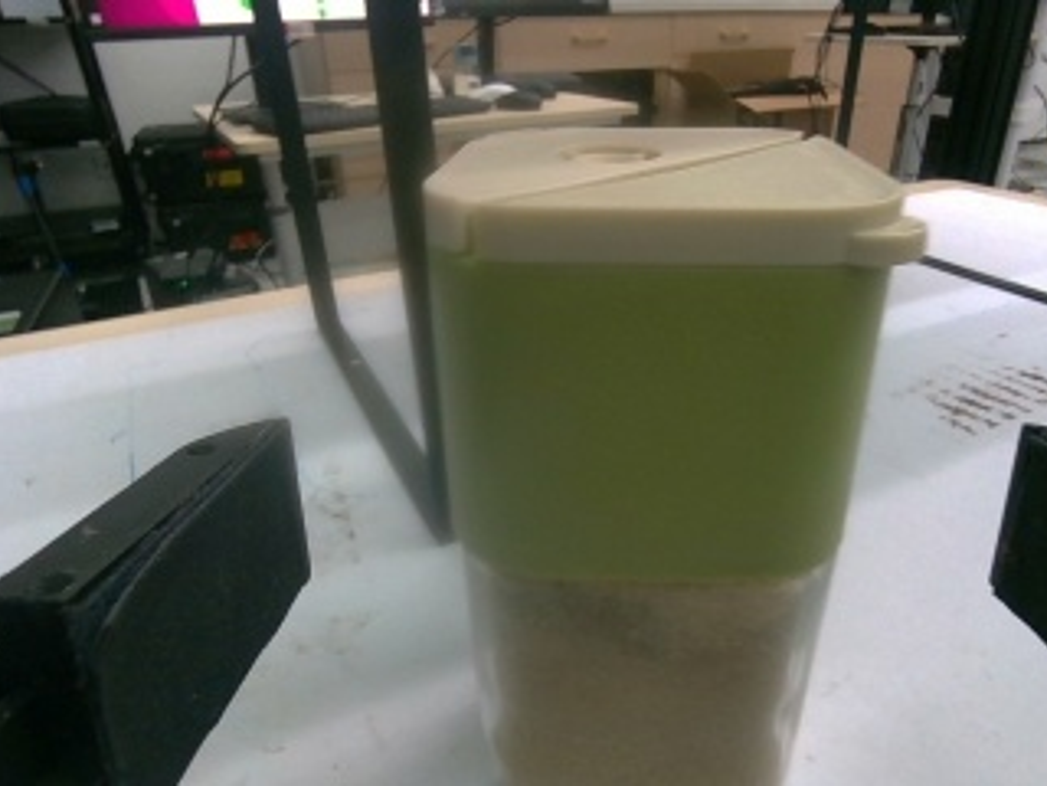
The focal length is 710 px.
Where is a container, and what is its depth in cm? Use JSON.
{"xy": [659, 407], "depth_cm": 8.8}
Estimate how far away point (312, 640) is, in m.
0.187
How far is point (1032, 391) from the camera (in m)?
0.302
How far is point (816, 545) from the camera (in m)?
0.101
